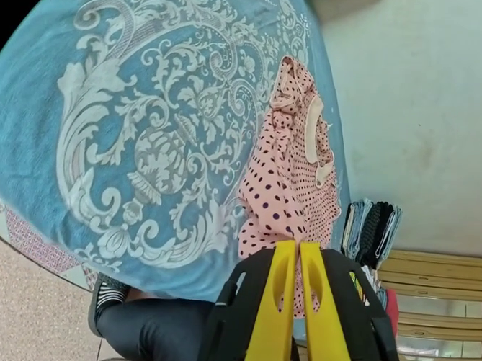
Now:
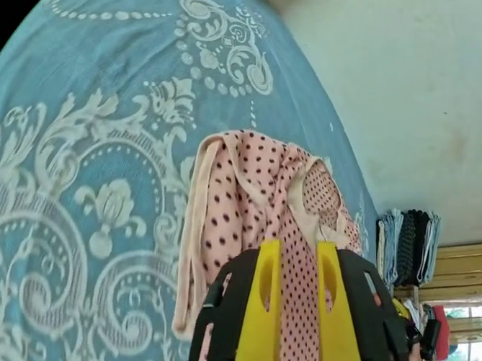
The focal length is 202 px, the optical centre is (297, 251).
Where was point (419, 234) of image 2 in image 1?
[383, 220]
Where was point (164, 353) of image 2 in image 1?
[243, 127]
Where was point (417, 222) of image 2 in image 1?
[382, 210]
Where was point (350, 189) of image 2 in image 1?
[334, 159]
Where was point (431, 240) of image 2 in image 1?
[392, 226]
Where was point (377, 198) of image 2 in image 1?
[353, 186]
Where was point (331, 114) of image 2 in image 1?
[333, 102]
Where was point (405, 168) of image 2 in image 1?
[380, 163]
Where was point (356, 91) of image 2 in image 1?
[356, 92]
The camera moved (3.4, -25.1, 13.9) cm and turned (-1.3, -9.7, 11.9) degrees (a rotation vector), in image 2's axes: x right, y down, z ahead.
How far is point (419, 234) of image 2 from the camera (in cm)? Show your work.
In image 1: (383, 220)
Lens distortion: too large to triangulate
Estimated depth ~ 91.3 cm
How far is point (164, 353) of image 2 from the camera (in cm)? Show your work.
In image 1: (243, 127)
Lens distortion: too large to triangulate
Estimated depth ~ 12.8 cm
